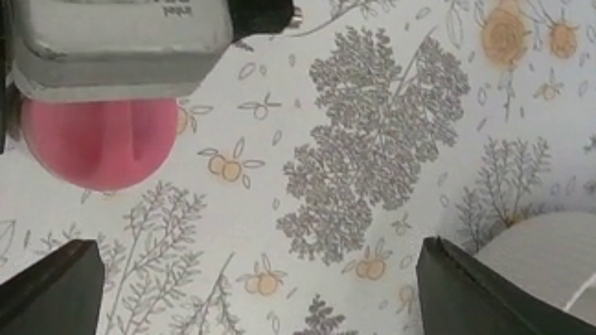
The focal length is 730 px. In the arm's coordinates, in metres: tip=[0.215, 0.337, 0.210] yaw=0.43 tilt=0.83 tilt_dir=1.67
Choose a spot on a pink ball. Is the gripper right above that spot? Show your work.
Pink ball: at (103, 146)
Spot straight below the gripper: (123, 165)
Gap right in the picture: about -0.021 m
Gap up in the picture: about 0.016 m
Picture right, in the arm's axes = (cos(yaw), sin(yaw)) = (cos(0.43), sin(0.43)) = (0.909, 0.417)
Picture up, in the arm's axes = (-sin(yaw), cos(yaw)) = (-0.417, 0.909)
Move = gap right * picture right + gap up * picture up = -0.021 * (0.909, 0.417) + 0.016 * (-0.417, 0.909) = (-0.026, 0.006) m
Target = tip + move = (0.215, 0.337) + (-0.026, 0.006) = (0.189, 0.343) m
Distance to move = sqrt((-0.026)^2 + 0.006^2) = 0.027 m
Lined up (within 0.02 m)? 0.027 >= 0.02, so no
